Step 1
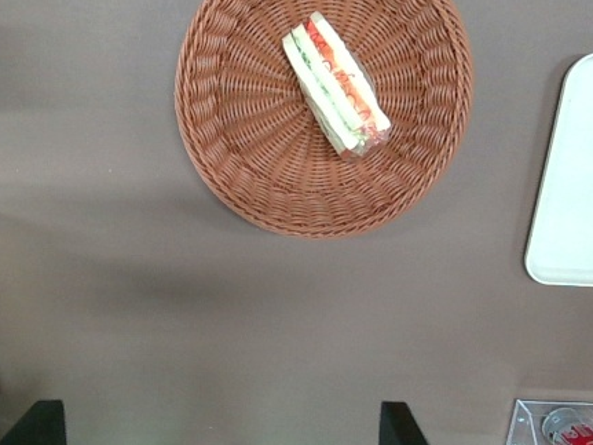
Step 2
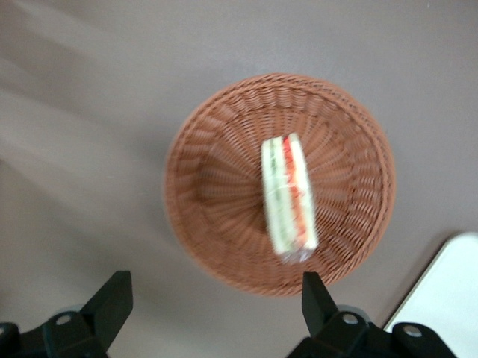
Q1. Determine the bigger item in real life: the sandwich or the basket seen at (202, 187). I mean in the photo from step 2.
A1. the basket

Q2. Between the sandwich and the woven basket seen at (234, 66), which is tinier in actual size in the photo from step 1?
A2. the sandwich

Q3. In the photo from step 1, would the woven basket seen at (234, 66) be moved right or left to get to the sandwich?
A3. right

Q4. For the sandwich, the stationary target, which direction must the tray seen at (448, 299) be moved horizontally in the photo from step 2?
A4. left

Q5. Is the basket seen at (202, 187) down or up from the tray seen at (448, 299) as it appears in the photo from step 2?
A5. up

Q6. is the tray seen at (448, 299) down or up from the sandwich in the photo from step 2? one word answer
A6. down

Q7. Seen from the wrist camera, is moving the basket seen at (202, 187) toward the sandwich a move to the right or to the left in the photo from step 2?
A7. right

